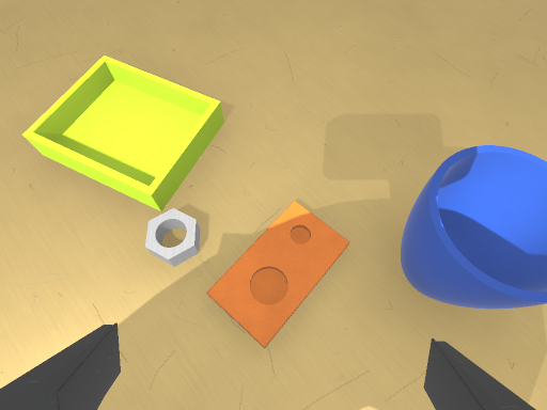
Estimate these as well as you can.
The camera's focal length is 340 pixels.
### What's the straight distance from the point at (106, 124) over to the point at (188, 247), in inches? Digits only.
4

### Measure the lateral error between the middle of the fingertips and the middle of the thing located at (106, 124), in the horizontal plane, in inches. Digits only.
6

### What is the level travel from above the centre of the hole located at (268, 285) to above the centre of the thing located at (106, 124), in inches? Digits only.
5

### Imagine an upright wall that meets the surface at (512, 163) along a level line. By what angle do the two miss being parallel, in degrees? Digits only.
1

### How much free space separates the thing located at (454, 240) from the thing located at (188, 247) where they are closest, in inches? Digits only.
4

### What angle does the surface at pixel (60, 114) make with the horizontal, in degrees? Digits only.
89

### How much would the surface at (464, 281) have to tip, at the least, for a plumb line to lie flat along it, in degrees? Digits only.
2

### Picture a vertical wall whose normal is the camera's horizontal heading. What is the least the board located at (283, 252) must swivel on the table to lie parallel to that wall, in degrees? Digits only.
49

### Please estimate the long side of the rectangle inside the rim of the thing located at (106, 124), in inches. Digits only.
3

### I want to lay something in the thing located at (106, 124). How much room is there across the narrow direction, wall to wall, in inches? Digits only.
3

